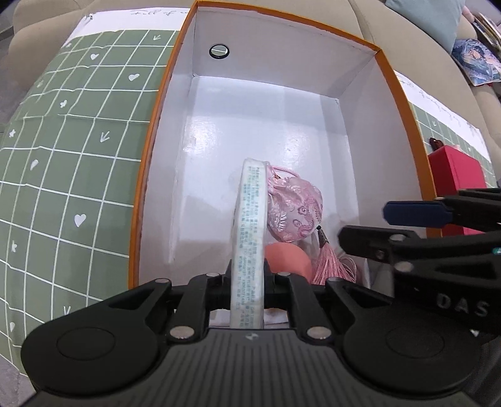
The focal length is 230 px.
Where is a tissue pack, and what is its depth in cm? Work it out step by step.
Location: (250, 231)
Edges: (232, 243), (264, 244)
Size in the image = √((264 - 232)² + (244 - 243)²) = 32 px
Physical size ≈ 1.4 cm
Distance = focal length × physical size / size in the image = 230 × 1.4 / 32 = 10.1 cm
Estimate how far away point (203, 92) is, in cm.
25.3
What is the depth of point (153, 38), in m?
0.27
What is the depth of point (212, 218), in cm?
22.2
